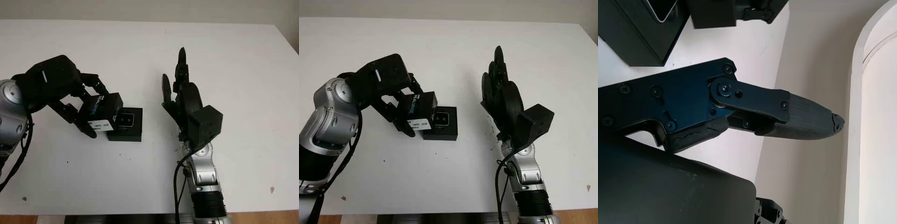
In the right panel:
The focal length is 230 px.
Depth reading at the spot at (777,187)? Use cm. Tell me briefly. Somewhere near 63.2 cm.
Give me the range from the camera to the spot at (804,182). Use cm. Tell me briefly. Somewhere near 61.5 cm.
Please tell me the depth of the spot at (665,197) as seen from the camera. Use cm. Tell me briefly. 6.1 cm.
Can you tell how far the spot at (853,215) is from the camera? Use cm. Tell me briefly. Roughly 47.7 cm.
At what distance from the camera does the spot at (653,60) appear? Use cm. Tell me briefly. The depth is 19.3 cm.
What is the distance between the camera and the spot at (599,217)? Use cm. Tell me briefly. Maybe 4.9 cm.
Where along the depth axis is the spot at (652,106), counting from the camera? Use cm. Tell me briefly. About 7.6 cm.
